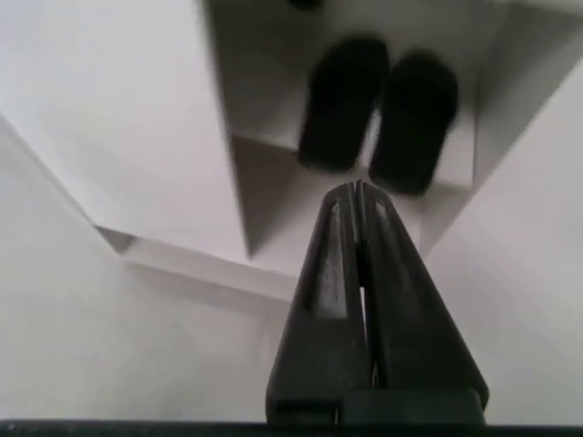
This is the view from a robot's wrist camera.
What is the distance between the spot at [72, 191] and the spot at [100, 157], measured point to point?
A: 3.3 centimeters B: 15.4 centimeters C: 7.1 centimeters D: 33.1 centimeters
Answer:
B
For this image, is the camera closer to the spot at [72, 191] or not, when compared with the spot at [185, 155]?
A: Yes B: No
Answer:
B
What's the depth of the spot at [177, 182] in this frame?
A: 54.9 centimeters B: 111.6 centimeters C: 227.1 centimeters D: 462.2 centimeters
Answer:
A
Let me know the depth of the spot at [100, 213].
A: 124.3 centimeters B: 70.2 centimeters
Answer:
B
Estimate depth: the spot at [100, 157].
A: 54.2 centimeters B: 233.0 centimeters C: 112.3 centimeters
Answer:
A
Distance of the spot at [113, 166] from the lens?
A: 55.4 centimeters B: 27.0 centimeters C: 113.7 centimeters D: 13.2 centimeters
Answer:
A
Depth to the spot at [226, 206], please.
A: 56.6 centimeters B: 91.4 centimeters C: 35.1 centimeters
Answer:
A
